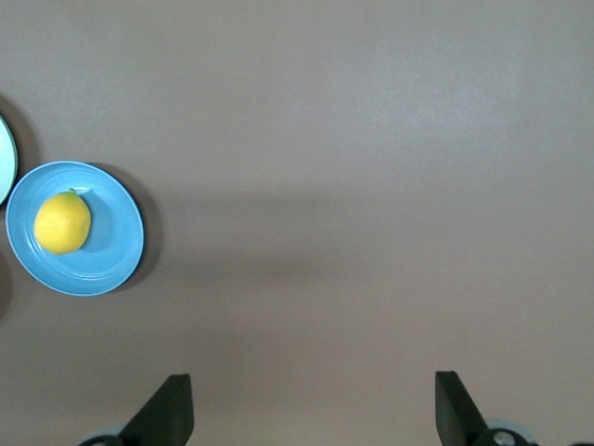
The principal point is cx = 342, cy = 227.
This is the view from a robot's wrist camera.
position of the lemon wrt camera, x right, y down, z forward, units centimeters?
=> (-37.3, -1.3, 54.8)
